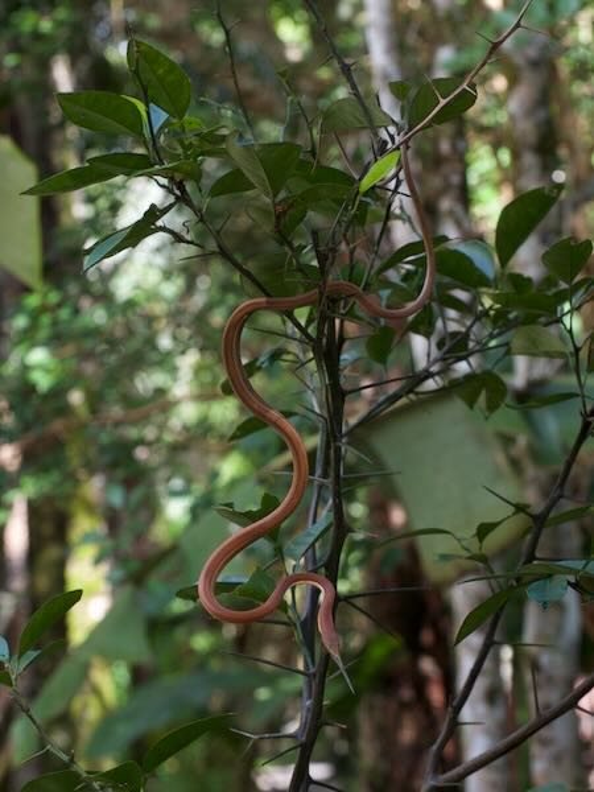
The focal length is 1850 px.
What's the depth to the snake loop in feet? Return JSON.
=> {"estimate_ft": 5.1}
